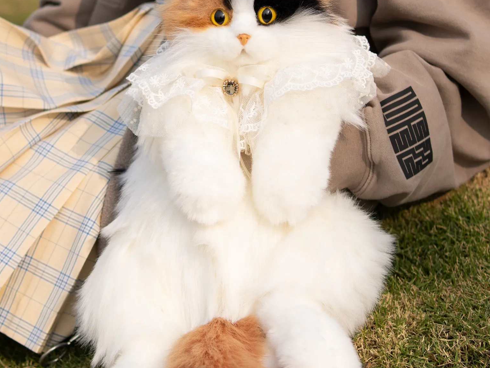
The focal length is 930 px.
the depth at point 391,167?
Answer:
~103.2 cm
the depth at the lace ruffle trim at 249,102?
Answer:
~94.6 cm
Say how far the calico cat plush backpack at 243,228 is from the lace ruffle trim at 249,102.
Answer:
~12.9 cm
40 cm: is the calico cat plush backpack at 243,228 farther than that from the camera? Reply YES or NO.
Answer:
YES
